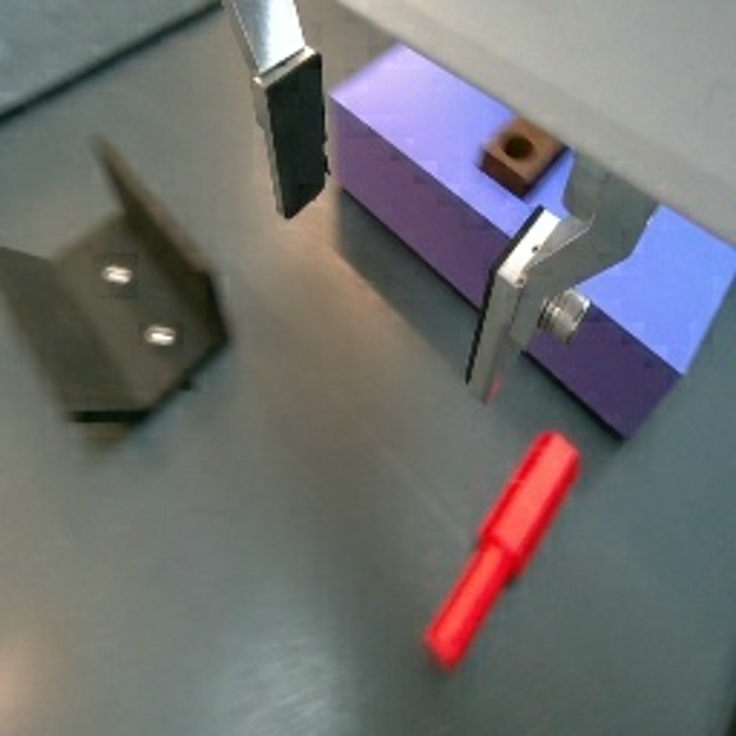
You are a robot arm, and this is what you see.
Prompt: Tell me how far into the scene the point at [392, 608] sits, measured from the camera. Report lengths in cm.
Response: 21

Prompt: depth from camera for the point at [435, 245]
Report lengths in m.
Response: 0.28

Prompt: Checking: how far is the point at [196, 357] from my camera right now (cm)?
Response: 26

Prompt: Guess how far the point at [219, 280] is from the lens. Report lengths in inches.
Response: 11

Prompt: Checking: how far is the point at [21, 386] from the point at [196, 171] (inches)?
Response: 6

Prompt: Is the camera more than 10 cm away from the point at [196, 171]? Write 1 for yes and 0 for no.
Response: 1

